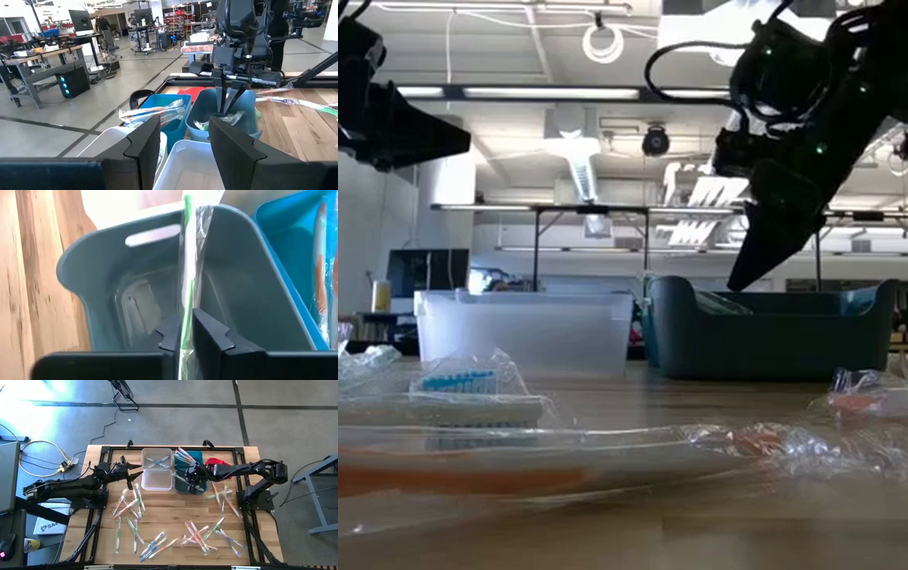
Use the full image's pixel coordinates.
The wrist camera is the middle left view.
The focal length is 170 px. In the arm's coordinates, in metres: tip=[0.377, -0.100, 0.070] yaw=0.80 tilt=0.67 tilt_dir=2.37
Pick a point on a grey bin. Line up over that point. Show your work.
Grey bin: pixel (121, 300)
Where the gripper would land: (182, 323)
Offset right in the image ≈ -0.064 m
Offset up in the image ≈ 0.023 m
Image right, in the arm's axes = (cos(yaw), sin(yaw)) = (cos(0.80), sin(0.80)) = (0.697, 0.717)
Image up, in the arm's axes = (-sin(yaw), cos(yaw)) = (-0.717, 0.697)
Move = offset right × image right + offset up × image up = -0.064 × (0.697, 0.717) + 0.023 × (-0.717, 0.697) = (-0.061, -0.030) m
New position = tip + move = (0.377, -0.100) + (-0.061, -0.030) = (0.316, -0.130) m
Length of the move = √((-0.061)² + (-0.030)²) = 0.068 m
Already lined up (within 0.02 m)? 0.068 ≥ 0.02, so no
